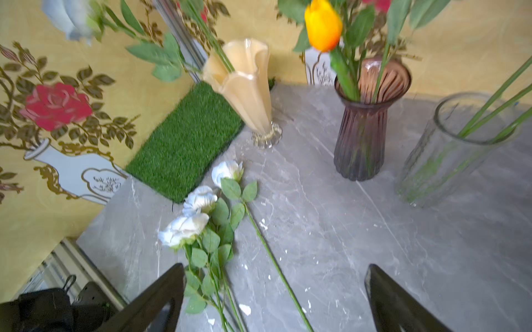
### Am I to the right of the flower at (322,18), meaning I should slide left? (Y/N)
N

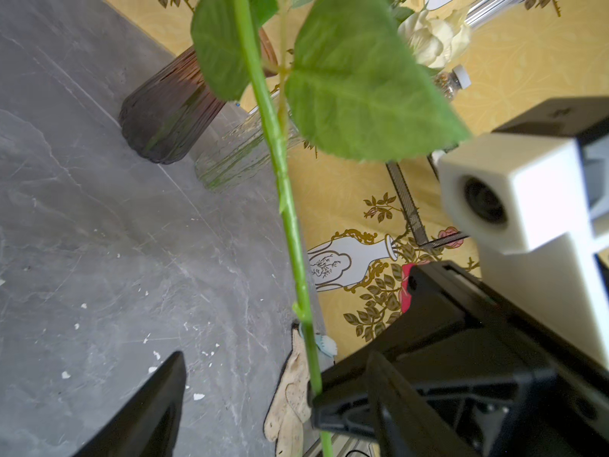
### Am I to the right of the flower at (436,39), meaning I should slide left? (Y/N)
N

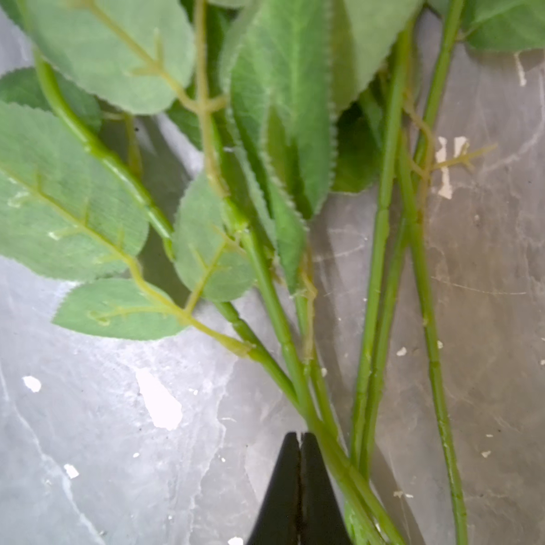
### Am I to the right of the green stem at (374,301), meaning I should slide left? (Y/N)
N

